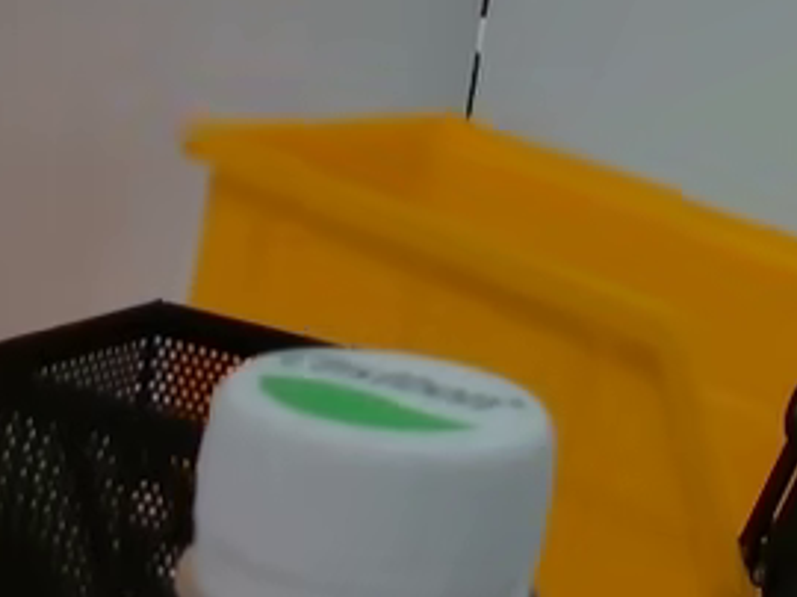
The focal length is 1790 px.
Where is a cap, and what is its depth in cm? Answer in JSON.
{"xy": [370, 480], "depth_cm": 14.3}
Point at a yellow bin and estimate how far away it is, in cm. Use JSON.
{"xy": [659, 317], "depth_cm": 49.2}
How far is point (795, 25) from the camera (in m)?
0.944
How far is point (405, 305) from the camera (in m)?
0.528
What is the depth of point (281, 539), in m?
0.144
